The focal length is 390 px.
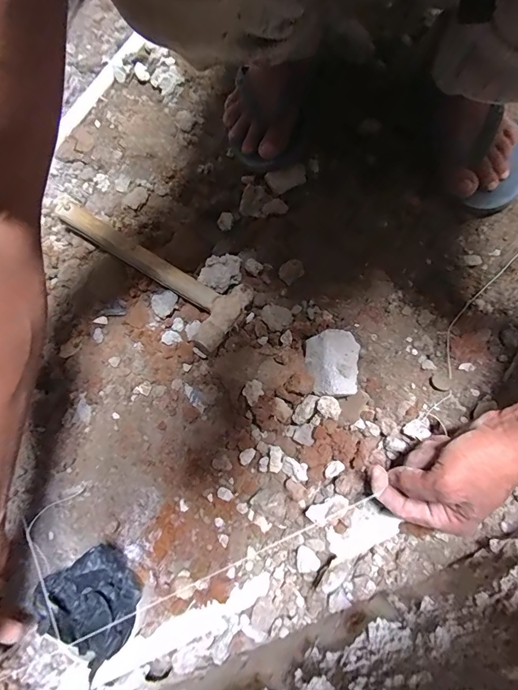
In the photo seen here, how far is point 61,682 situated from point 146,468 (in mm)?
222

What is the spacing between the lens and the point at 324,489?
1.302ft

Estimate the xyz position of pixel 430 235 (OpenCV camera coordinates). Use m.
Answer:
(0.226, -0.145, 0.513)

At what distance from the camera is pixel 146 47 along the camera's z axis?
571mm

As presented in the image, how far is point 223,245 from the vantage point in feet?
1.681

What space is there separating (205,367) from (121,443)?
0.420 feet

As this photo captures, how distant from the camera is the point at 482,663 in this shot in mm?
234

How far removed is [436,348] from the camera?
1.547 feet

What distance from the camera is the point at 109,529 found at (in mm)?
433

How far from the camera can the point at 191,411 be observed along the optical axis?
439mm

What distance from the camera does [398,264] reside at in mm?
509

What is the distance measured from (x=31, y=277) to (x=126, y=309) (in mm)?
188

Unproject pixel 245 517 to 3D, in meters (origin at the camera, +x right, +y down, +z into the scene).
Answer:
(-0.015, 0.180, 0.408)

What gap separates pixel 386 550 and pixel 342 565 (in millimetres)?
54

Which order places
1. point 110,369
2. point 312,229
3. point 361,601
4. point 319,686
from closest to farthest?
1. point 319,686
2. point 361,601
3. point 110,369
4. point 312,229

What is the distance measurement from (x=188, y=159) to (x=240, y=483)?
1.472ft

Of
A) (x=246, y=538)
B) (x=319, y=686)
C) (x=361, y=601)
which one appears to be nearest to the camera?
(x=319, y=686)

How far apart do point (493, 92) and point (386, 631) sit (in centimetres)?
47.5

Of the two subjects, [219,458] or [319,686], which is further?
[219,458]

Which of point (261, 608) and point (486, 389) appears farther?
point (486, 389)

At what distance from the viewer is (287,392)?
42.0 centimetres

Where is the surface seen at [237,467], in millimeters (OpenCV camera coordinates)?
(-23, 129, 411)
